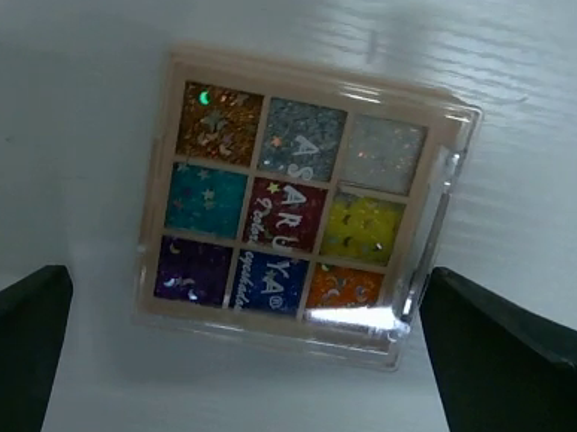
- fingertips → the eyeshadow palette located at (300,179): 1.1 in.
